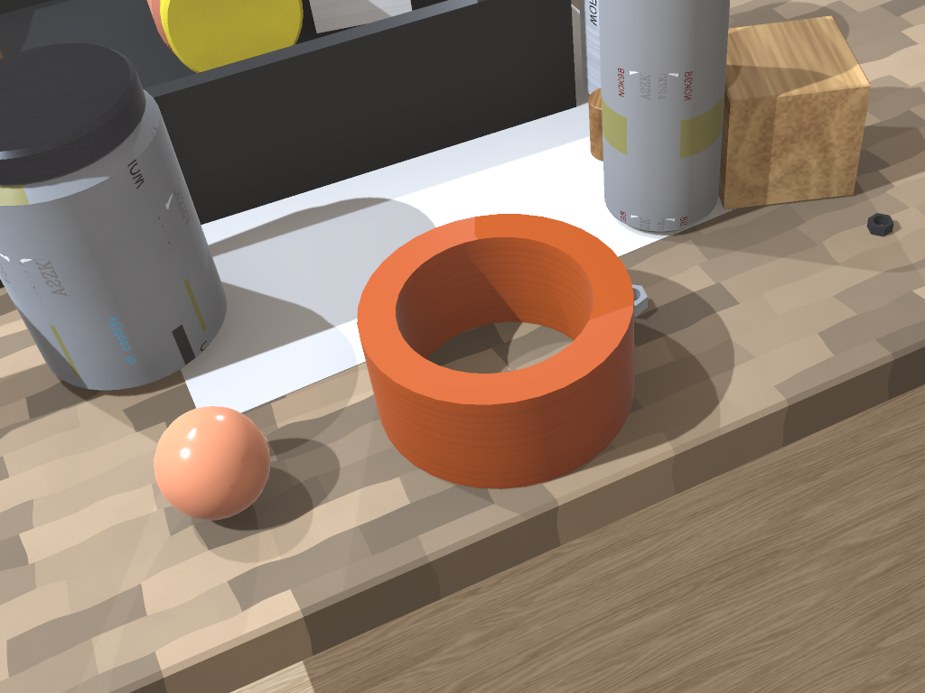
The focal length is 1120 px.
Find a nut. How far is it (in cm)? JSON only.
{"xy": [878, 221], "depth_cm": 50.5}
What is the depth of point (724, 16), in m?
0.45
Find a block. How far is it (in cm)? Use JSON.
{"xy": [790, 114], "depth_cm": 48.8}
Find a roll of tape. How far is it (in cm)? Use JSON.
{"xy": [506, 408], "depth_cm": 39.3}
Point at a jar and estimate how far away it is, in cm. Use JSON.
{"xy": [99, 222], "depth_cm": 42.1}
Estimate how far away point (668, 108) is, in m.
0.47
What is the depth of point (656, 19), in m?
0.44
